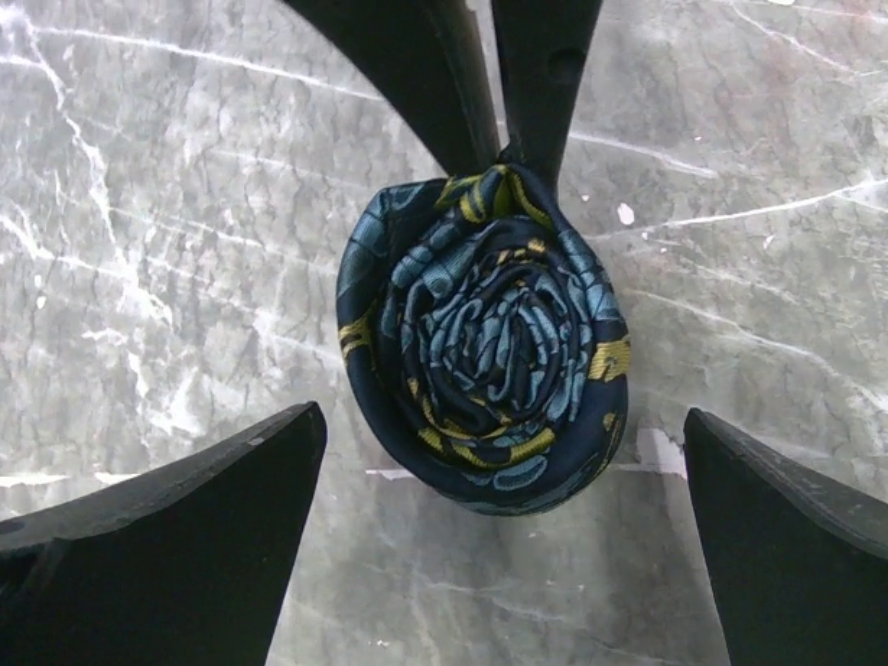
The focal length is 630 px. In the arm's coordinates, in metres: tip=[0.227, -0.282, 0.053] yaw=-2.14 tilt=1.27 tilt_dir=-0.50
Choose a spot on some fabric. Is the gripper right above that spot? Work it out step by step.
Fabric: pixel (481, 321)
Going straight down, the gripper lands at: (502, 423)
Offset right in the picture: about -0.004 m
Offset up in the picture: about 0.023 m
Picture right, in the arm's axes = (cos(yaw), sin(yaw)) = (cos(-2.14), sin(-2.14)) = (-0.539, -0.842)
Picture up, in the arm's axes = (-sin(yaw), cos(yaw)) = (0.842, -0.539)
Move = offset right * picture right + offset up * picture up = -0.004 * (-0.539, -0.842) + 0.023 * (0.842, -0.539) = (0.022, -0.009) m
New position = tip + move = (0.227, -0.282) + (0.022, -0.009) = (0.249, -0.291) m
Distance to move = sqrt(0.022^2 + (-0.009)^2) = 0.024 m
Lined up (within 0.02 m)? 0.024 >= 0.02, so no
